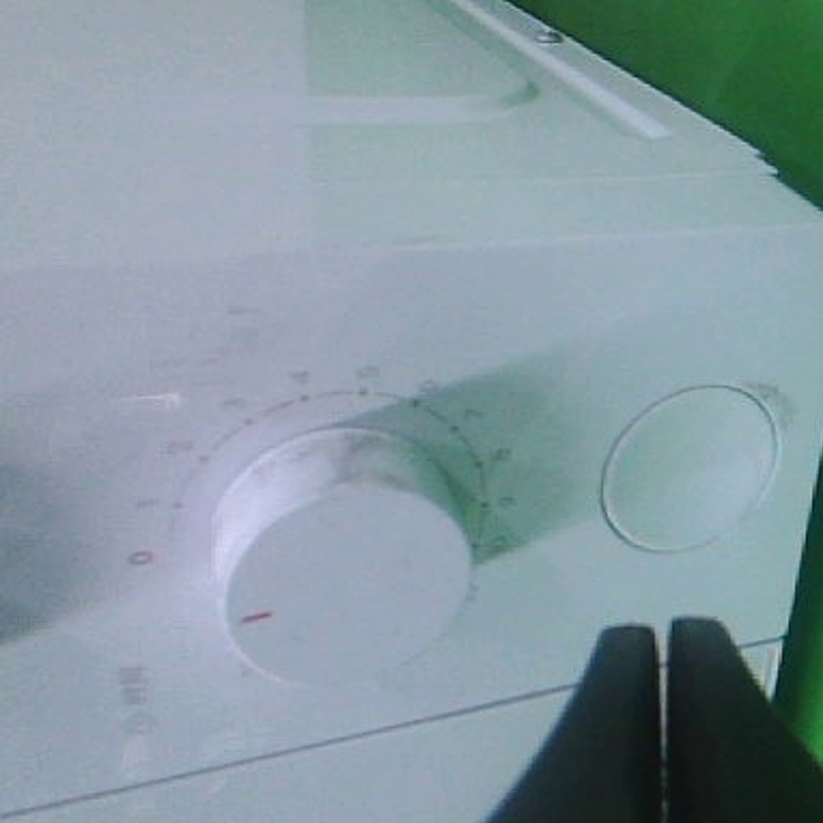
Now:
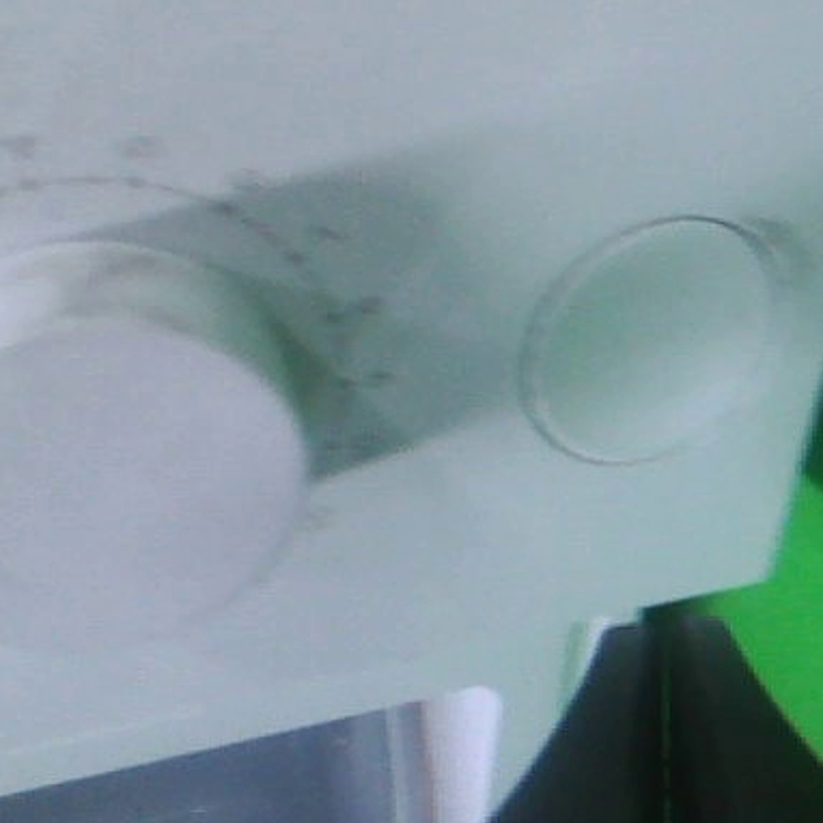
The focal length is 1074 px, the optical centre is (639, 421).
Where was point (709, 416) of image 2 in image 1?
[730, 517]
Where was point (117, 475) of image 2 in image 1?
[357, 571]
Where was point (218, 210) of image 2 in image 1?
[410, 404]
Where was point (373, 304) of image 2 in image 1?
[502, 454]
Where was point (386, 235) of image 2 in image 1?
[511, 412]
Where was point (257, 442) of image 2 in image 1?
[438, 548]
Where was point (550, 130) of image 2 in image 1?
[613, 341]
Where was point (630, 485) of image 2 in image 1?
[676, 568]
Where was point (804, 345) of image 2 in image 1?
[795, 465]
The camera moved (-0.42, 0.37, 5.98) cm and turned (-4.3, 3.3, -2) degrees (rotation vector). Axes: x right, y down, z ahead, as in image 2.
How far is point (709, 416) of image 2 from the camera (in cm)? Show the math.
In image 1: (730, 517)
Lens distortion: small
Corrected for the turn = (730, 517) rotated by (4.3, -3.3, 2) degrees = (666, 438)
Disparity in x = 666 - 709 = -43 px
Pixels from centre = 666 - 639 = 27 px
Depth = (focal length · move right - pixels from centre · move ahead) / disparity = (1074 · (-0.42) - 27 · 5.98) / (-43) = (-451.08 - 161.46) / (-43) = -612.54 / (-43) = 14.2 cm
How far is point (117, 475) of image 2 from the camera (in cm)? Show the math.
In image 1: (357, 571)
Lens distortion: small
Corrected for the turn = (357, 571) rotated by (4.3, -3.3, 2) degrees = (288, 480)
Disparity in x = 288 - 117 = 171 px
Pixels from centre = 288 - 639 = -351 px
Depth = (focal length · move right - pixels from centre · move ahead) / disparity = (1074 · (-0.42) - (-351) · 5.98) / 171 = (-451.08 - (-2098.98)) / 171 = 1647.9 / 171 = 9.6 cm
